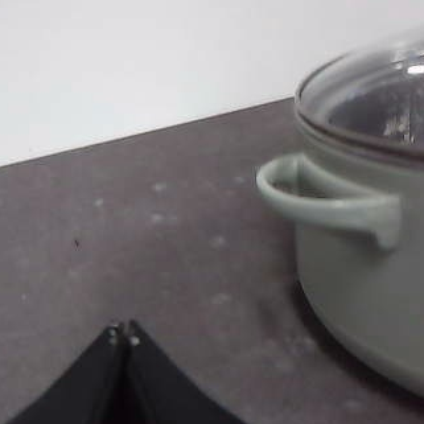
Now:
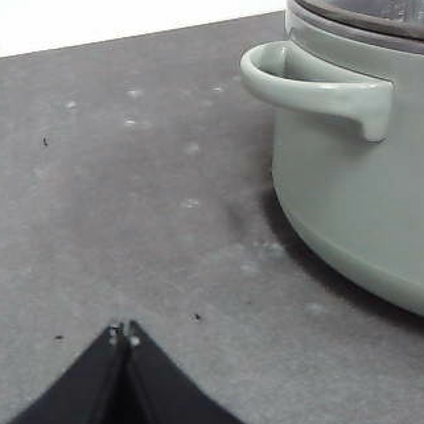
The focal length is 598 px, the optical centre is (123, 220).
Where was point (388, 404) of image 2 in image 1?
out of view
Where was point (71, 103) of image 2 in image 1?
[100, 201]
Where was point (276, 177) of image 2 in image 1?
[302, 279]
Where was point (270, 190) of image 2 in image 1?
[298, 285]
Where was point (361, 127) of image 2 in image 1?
[374, 237]
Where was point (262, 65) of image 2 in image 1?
[276, 180]
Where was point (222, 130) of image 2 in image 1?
[246, 221]
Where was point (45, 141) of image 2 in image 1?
[77, 242]
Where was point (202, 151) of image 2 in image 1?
[229, 244]
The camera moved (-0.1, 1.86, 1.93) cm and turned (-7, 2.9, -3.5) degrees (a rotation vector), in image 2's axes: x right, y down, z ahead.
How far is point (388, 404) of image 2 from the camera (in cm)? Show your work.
In image 1: out of view, so can't triangulate
Depth ≈ 25.0 cm
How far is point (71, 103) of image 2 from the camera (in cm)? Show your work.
In image 1: (100, 201)
Lens distortion: small
Corrected for the turn = (100, 201) rotated by (7, -2.9, 3.5) degrees = (73, 125)
Disparity in y = 125 − 103 = 22 px
Pixels from centre = 125 − 220 = -95 px
Depth = (focal length × move down − pixels from centre × move ahead) ÷ disparity = (598 × 1.86 − (-95) × 1.93) ÷ 22 = (1112.28 − (-183.35)) ÷ 22 = 1295.63 ÷ 22 = 58.9 cm
